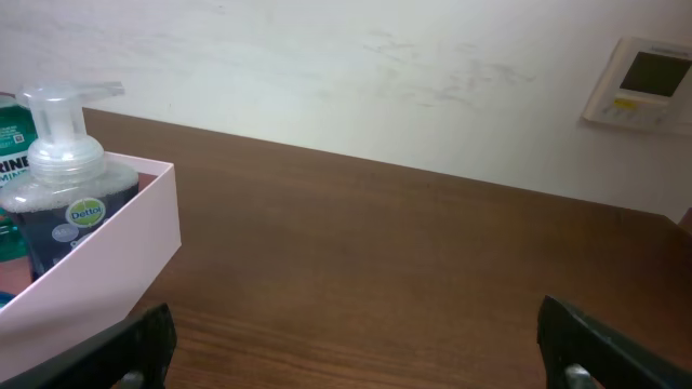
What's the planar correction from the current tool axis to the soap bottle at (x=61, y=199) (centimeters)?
left: 19.2 centimetres / down: 3.0 centimetres
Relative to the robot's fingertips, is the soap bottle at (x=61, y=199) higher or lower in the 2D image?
higher
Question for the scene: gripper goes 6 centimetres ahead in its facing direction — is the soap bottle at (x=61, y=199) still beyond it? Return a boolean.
true
